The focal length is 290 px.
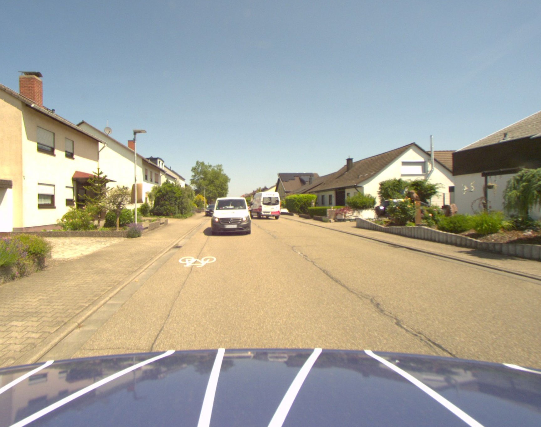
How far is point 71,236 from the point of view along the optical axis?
1127 centimetres

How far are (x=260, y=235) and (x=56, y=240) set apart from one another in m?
9.51

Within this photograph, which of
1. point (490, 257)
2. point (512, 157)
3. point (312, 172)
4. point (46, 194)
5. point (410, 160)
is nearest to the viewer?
point (490, 257)

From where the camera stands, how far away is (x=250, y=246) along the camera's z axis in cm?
1089

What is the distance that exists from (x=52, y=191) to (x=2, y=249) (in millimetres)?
10523

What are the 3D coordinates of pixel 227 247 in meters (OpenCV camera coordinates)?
(-1.71, 1.26, 10.61)

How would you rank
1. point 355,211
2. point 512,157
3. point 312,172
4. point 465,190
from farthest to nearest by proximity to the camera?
point 312,172 → point 355,211 → point 465,190 → point 512,157

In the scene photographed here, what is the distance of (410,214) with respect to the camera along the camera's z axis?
15.3m

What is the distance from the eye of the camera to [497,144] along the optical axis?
15.8 m

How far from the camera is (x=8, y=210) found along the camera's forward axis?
10842 mm

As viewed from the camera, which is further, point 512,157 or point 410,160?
point 410,160

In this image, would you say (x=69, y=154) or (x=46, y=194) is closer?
(x=46, y=194)

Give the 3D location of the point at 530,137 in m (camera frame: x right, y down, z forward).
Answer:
(11.10, -3.37, 14.67)

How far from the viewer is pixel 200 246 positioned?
35.4ft

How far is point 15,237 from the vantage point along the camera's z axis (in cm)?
1087

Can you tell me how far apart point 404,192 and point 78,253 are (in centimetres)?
2213

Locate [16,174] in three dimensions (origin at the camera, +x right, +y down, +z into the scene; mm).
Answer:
(-11352, -1729, 10915)

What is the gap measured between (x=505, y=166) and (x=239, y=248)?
13418 mm

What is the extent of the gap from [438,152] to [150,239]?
31.8 m

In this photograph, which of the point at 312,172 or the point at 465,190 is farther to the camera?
the point at 312,172

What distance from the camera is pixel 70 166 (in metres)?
14.9

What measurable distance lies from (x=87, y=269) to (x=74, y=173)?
12041 millimetres

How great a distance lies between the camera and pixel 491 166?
16176 mm
